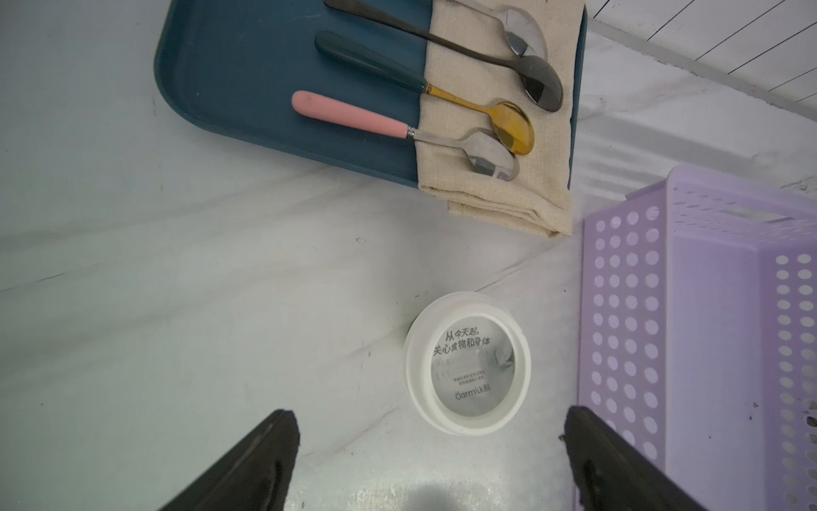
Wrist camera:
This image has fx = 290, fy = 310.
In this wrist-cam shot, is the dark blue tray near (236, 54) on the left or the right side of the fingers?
Left.
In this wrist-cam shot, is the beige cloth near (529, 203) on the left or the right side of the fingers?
Right.
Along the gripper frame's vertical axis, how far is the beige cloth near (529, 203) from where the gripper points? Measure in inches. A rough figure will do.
Up by 1 inch.
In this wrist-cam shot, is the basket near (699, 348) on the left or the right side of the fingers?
Right.
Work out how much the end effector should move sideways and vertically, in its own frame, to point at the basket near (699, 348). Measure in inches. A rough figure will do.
Move the gripper 11 inches to the right and 5 inches down.
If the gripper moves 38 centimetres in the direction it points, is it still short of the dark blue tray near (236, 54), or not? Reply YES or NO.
NO.
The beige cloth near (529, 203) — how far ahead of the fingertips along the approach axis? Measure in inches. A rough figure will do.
Roughly 6 inches.
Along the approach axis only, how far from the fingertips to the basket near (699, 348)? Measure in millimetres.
Roughly 158 millimetres.
